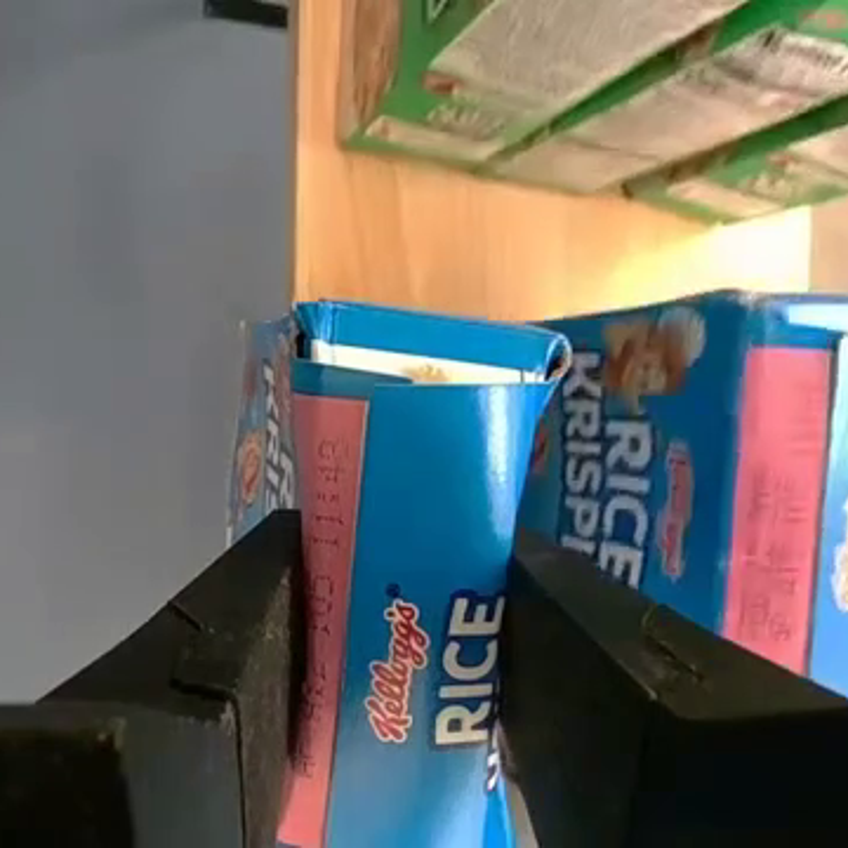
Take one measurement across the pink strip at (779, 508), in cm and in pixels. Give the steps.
Real size ≈ 1.3 cm
Edge pixels: (735, 505), (820, 512)
Size in pixels = √((820 − 735)² + (512 − 505)²) = 85 px
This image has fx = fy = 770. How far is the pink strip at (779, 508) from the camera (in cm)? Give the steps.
Distance from the camera = focal length × real size / size in pixels = 770 × 1.3 / 85 = 11.8 cm
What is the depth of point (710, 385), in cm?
12.1
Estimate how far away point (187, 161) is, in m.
0.35
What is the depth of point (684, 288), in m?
0.26
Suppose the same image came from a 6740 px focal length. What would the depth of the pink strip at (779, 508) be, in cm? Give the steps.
Distance from the camera = focal length × real size / size in pixels = 6740 × 1.3 / 85 = 103.1 cm
